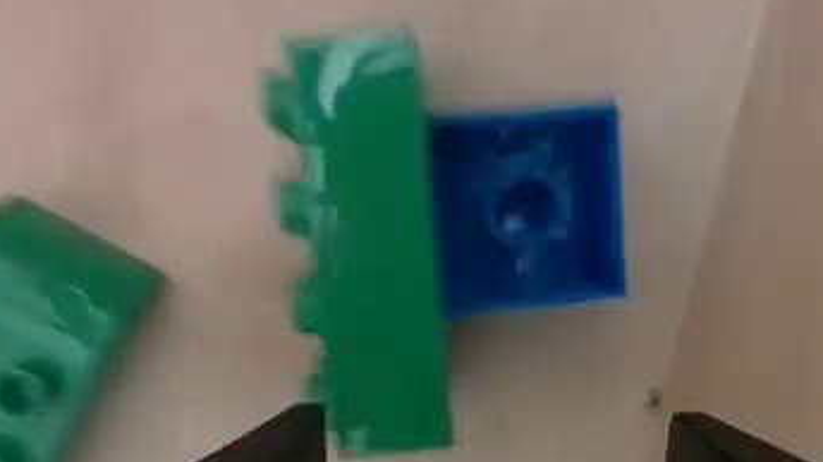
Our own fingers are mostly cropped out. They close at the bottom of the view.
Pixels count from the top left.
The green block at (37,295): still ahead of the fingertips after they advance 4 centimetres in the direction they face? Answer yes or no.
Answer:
no
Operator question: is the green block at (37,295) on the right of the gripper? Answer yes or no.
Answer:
no
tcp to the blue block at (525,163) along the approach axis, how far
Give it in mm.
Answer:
About 27 millimetres, forward only.
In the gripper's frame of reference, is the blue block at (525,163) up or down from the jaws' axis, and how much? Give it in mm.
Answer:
Shift 36 millimetres up.
